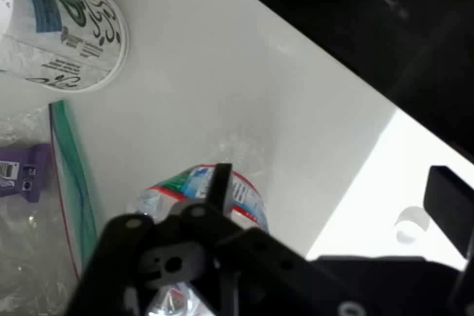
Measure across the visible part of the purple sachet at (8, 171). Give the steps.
Physical size ≈ 3.8 cm
Edge pixels: (8, 195), (9, 148)
Size in pixels = sqrt((9 - 8)^2 + (195 - 148)^2) = 47 px
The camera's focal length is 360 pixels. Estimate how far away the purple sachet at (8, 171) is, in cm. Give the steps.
Depth = focal length * physical size / size in pixels = 360 * 3.8 / 47 = 29.1 cm
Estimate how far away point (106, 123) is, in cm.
30.4
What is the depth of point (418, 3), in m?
1.074
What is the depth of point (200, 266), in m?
0.116
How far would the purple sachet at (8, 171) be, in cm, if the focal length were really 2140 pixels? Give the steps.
Depth = focal length * physical size / size in pixels = 2140 * 3.8 / 47 = 173.0 cm
